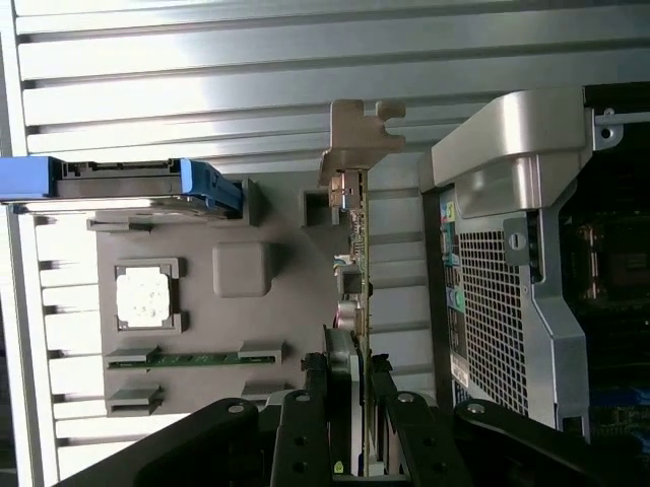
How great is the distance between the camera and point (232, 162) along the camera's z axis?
357mm

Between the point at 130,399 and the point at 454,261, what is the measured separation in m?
0.286

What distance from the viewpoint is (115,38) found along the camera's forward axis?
0.356 meters

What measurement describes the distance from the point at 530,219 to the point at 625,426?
0.269 metres

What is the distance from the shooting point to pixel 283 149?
357mm

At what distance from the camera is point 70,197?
20.0cm

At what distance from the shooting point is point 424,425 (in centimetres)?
9.5

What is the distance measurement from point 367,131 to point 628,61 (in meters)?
0.367

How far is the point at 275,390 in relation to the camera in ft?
1.109

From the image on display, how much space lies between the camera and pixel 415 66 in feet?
1.172

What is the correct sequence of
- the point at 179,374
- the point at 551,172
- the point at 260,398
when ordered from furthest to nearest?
the point at 179,374
the point at 260,398
the point at 551,172

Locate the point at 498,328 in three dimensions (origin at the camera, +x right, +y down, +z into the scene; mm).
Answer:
(109, 50, 249)

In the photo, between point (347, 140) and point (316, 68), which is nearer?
point (347, 140)

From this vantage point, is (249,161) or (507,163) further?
(249,161)

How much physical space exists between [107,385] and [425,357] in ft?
0.926

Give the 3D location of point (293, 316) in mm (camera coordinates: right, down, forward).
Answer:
(-27, 60, 353)

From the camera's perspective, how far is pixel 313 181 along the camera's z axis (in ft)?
1.156

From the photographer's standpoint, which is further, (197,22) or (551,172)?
(197,22)

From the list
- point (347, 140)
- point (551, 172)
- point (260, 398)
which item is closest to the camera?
point (347, 140)

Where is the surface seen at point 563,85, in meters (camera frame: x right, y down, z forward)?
(0.216, -0.147, 0.358)

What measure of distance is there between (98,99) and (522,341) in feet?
1.278

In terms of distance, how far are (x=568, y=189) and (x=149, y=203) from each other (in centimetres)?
21.5

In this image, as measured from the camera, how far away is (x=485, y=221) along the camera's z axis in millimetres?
254
